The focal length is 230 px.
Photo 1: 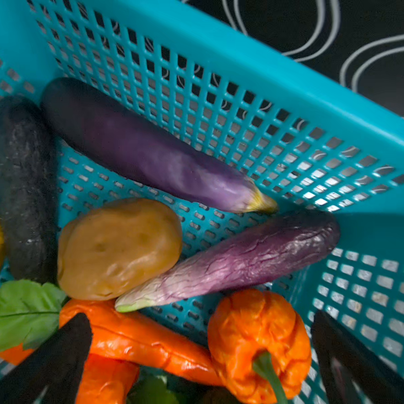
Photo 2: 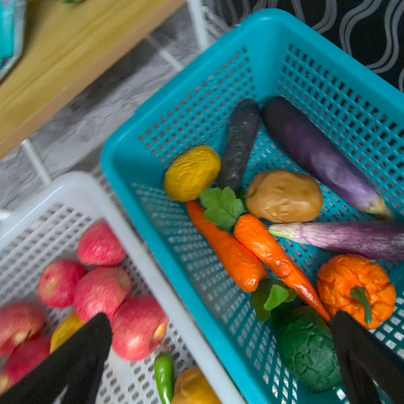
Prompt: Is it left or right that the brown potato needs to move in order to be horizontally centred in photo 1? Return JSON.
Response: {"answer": "right"}

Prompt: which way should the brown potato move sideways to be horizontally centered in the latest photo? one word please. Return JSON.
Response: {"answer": "left"}

